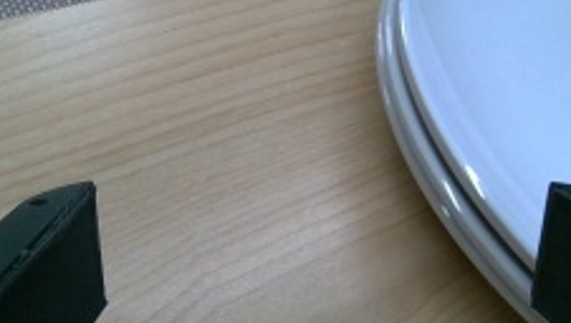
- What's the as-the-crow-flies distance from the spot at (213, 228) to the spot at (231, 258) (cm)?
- 0.9 centimeters
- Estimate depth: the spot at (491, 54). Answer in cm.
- 17.4 centimeters
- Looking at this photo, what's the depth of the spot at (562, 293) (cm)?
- 8.7 centimeters
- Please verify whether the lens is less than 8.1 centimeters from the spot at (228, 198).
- no
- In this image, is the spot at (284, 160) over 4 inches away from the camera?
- yes
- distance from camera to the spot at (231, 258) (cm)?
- 13.1 centimeters
